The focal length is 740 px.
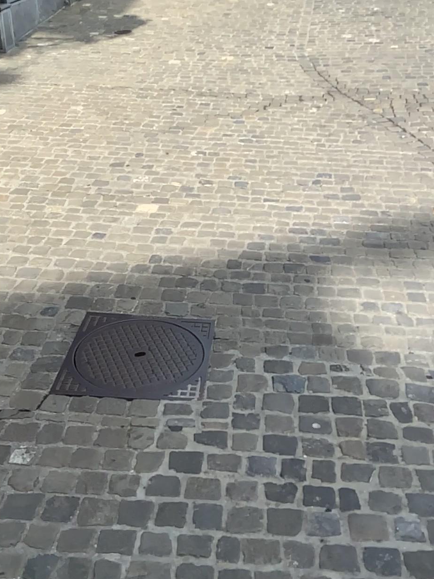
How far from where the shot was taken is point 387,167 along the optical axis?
4.42 m

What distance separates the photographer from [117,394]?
2.50 meters

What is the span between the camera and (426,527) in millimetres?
1991

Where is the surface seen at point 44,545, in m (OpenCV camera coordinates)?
(-0.44, 0.65, 1.94)

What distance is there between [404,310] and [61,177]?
7.06 feet

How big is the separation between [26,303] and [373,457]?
1508 millimetres

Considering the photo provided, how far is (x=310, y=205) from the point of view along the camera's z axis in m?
3.91

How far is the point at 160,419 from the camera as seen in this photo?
2.40m

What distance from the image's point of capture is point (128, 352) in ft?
8.90

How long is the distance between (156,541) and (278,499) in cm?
36

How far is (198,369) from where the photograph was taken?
2.63 metres

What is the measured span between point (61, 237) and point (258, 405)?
4.97 feet

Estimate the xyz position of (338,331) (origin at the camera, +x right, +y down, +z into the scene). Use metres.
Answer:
(0.47, 0.16, 2.85)

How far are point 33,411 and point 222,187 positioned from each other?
2.03 metres

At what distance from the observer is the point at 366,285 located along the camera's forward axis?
3164 millimetres

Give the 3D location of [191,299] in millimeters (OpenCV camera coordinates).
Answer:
(-105, 42, 3046)

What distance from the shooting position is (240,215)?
3785 mm
